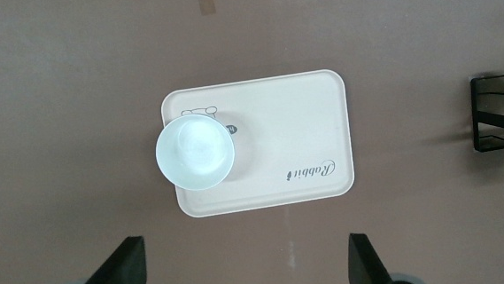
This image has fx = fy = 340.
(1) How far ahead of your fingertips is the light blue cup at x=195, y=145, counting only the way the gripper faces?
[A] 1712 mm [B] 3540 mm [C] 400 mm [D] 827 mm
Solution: C
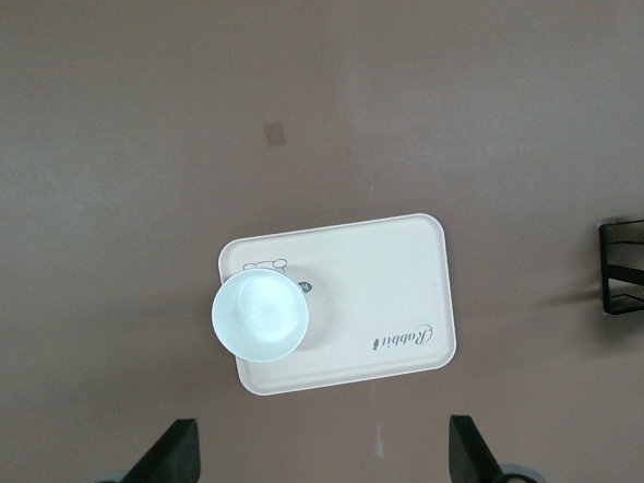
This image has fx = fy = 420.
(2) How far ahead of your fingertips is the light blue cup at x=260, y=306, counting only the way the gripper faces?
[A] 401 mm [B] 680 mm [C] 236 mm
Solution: A
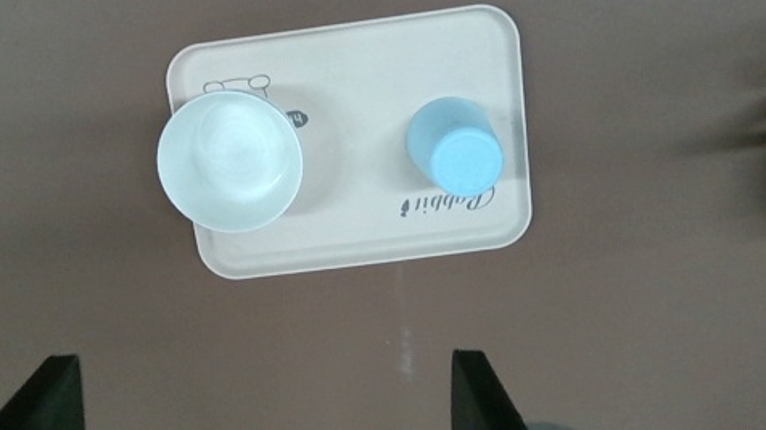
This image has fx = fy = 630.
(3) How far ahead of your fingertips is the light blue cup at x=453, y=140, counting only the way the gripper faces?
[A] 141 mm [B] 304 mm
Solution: B
